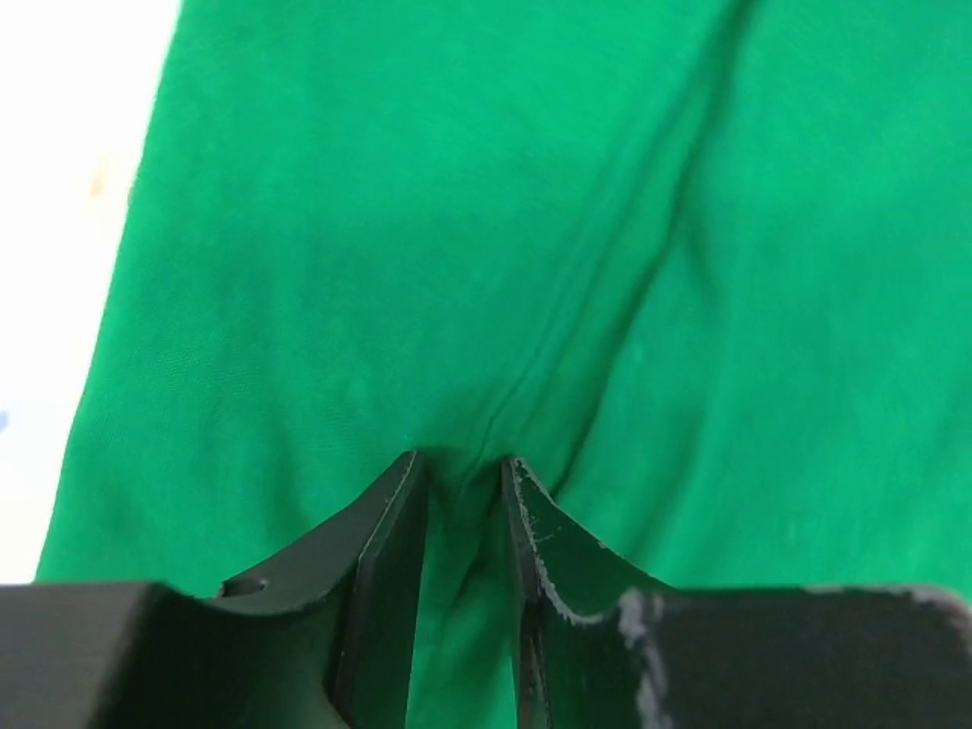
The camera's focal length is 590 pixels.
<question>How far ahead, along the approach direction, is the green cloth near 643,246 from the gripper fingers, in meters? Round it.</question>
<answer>0.04 meters.</answer>
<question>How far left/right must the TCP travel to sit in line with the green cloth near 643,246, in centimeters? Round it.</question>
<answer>5 centimeters right.</answer>
